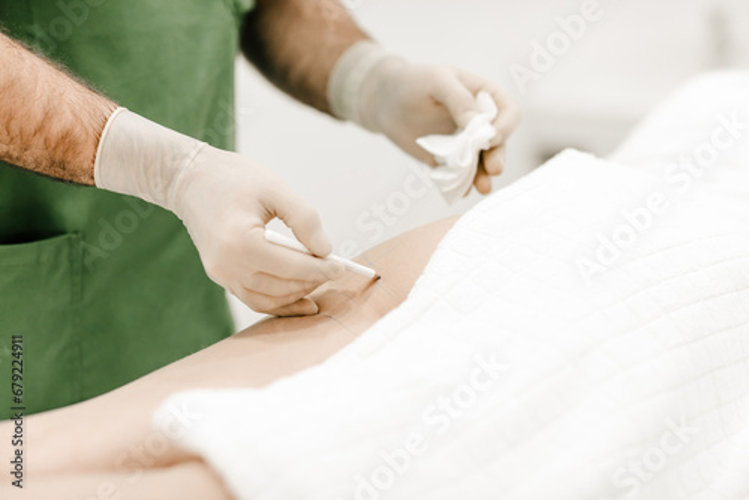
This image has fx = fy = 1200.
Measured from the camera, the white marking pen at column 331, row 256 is 93.0 cm away.
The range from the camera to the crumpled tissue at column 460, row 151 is 108.8 cm.
